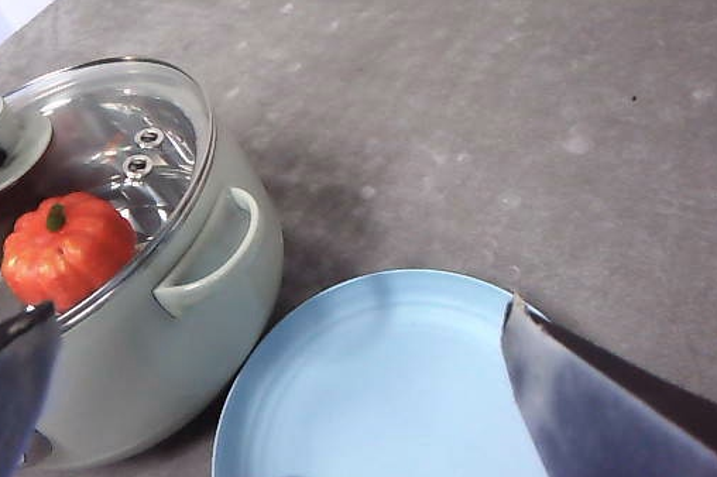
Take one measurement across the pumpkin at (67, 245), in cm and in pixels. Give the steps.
Actual size: about 7.8 cm
Edge pixels: (11, 288), (116, 210)
Size in the image = sqrt((116 - 11)^2 + (288 - 210)^2) = 131 px
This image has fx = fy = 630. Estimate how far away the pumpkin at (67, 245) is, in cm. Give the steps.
Distance from the camera = focal length * actual size / size in the image = 630 * 7.8 / 131 = 37.5 cm
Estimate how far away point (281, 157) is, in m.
0.532
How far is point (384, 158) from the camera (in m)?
0.489
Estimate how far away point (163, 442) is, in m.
0.393
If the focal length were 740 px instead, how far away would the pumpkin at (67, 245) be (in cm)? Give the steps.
Distance from the camera = focal length * actual size / size in the image = 740 * 7.8 / 131 = 44.1 cm
